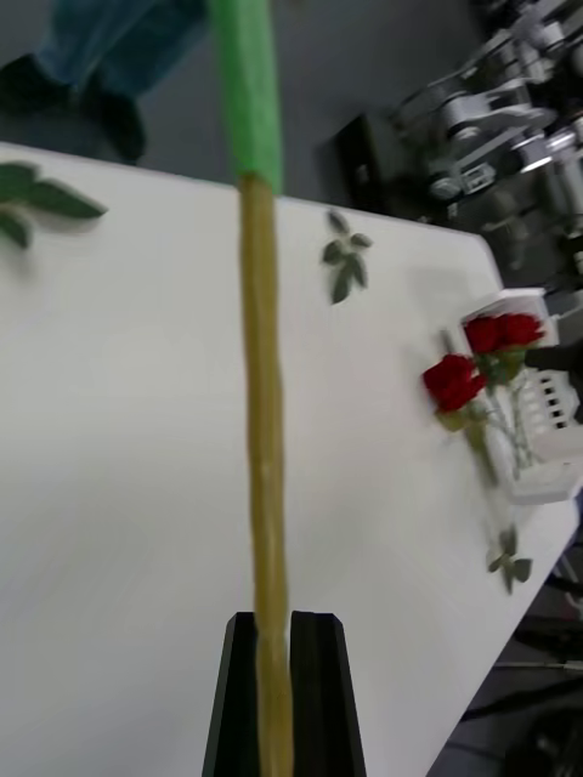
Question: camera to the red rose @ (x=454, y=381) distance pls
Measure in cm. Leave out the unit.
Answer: 73.0

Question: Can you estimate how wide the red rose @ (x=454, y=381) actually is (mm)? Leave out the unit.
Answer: 80

